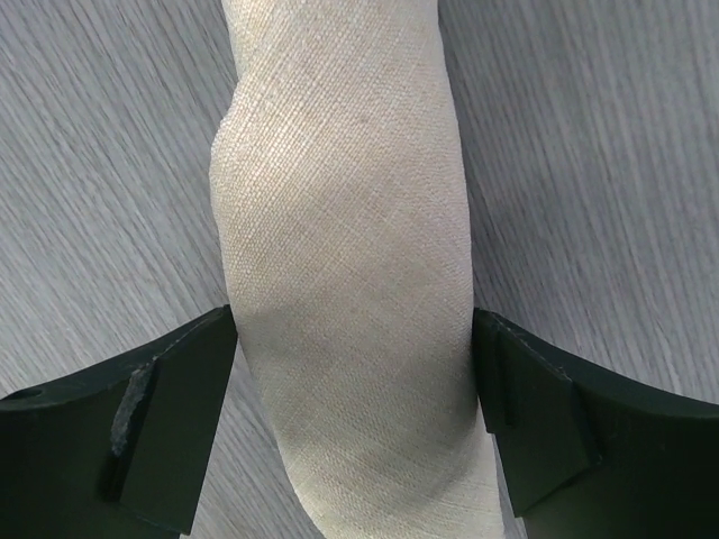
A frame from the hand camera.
viewer distance to the point at (x=494, y=97) ... 13.5 centimeters
the point at (x=633, y=499) depth ... 6.4 centimeters
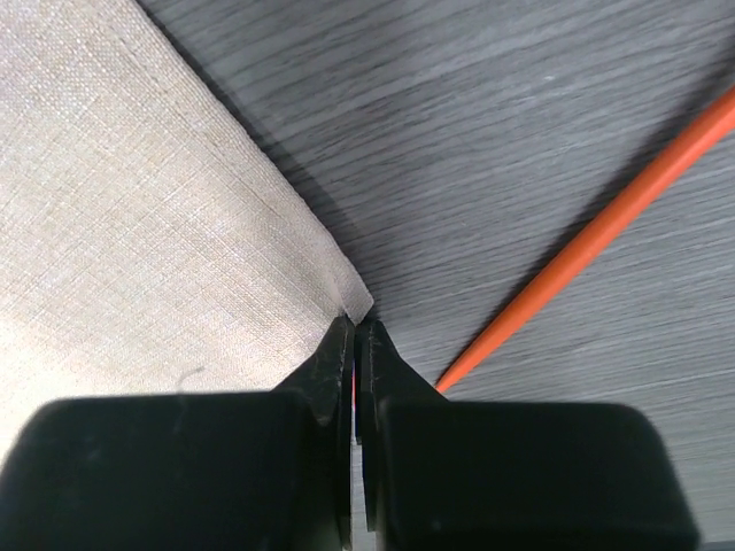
viewer distance to the point at (x=261, y=381) ... 17.1 centimeters
the point at (x=370, y=136) depth ... 11.2 centimeters
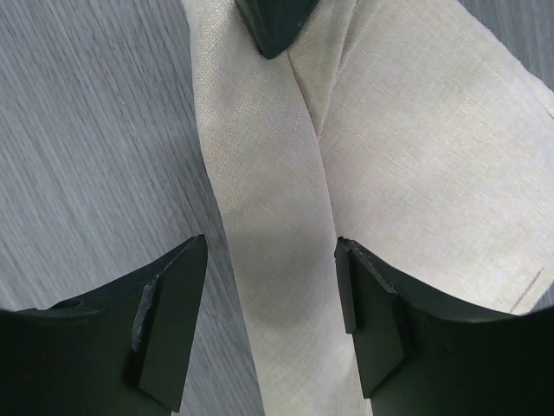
viewer distance to the point at (x=526, y=107) ... 18.5 centimeters
the point at (x=361, y=221) depth ... 18.3 centimeters
